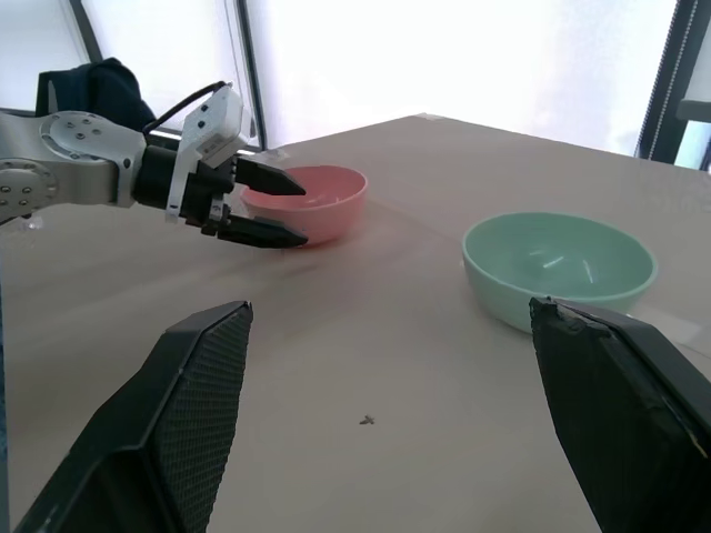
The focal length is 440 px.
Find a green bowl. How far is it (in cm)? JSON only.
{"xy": [556, 267], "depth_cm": 36.1}
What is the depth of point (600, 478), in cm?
7.2
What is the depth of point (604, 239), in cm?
33.4
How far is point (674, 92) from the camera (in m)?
0.775
